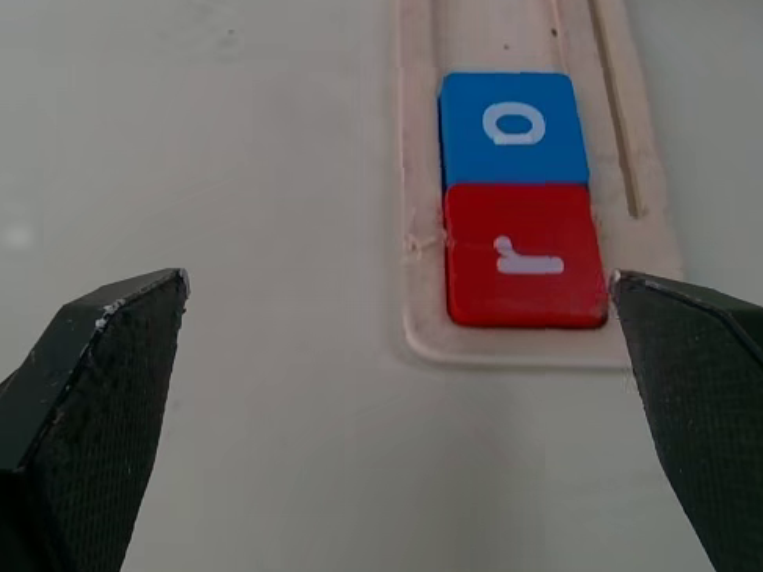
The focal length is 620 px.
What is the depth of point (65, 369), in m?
0.07
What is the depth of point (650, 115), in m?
0.15
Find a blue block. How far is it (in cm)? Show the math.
Location: (509, 124)
Edges: (441, 130), (580, 127)
Size in pixels = sqrt((580 - 441)**2 + (130 - 127)**2) = 139 px
Physical size ~ 3.2 cm
Distance from the camera = focal length * physical size / size in pixels = 620 * 3.2 / 139 = 14.3 cm
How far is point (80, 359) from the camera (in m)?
0.07
